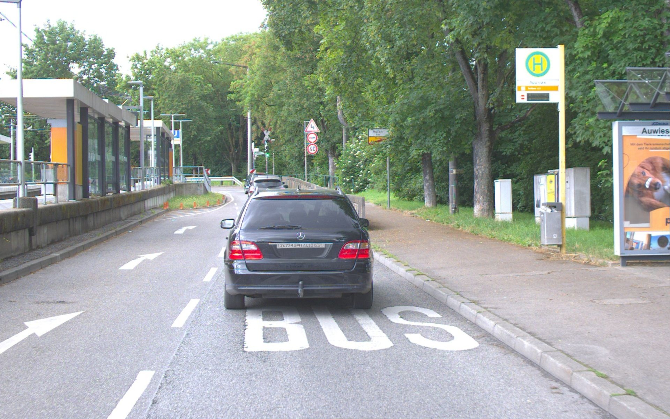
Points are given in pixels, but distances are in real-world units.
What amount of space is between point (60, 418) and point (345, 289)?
5.53 metres

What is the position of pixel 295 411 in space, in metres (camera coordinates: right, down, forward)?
(-0.25, 1.41, 8.25)

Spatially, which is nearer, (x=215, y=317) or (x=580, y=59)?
(x=215, y=317)

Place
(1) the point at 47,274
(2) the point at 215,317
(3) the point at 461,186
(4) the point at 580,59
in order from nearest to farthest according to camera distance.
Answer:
(2) the point at 215,317 → (1) the point at 47,274 → (4) the point at 580,59 → (3) the point at 461,186

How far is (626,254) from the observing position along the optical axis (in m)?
18.3

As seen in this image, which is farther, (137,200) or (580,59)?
(137,200)

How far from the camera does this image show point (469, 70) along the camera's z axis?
35615mm

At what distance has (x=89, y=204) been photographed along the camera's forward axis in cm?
2823

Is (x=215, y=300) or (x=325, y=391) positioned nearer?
(x=325, y=391)

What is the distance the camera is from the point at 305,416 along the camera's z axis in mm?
7983

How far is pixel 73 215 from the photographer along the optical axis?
25822 mm

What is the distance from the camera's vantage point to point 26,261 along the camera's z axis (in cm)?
2054

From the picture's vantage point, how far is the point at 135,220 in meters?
37.0

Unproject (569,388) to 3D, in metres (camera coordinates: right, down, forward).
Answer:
(1.82, 1.40, 9.19)

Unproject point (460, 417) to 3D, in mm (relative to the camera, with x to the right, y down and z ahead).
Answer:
(870, 1436, 8152)

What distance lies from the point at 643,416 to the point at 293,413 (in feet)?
7.59

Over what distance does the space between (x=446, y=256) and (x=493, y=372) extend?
39.3 feet

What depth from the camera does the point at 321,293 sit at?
42.9ft

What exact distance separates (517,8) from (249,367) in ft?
49.1

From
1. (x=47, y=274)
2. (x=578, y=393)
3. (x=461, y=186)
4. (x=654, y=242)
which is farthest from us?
(x=461, y=186)

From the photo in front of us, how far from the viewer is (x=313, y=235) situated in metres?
13.1

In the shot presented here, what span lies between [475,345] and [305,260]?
240 centimetres

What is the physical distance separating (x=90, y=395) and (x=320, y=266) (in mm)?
4652
